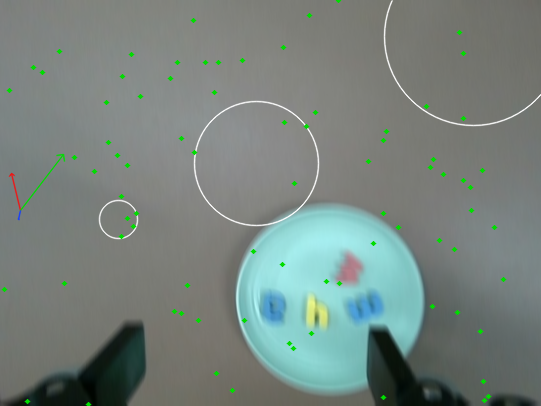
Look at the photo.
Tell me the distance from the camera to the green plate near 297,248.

431 millimetres

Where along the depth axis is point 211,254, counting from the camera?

447 millimetres

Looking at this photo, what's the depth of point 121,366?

131 millimetres

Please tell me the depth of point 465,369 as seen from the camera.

415 millimetres

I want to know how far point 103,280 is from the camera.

461 millimetres

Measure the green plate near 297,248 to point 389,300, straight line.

117 millimetres

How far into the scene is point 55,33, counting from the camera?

467 millimetres

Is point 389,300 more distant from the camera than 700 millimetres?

no

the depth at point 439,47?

419 millimetres

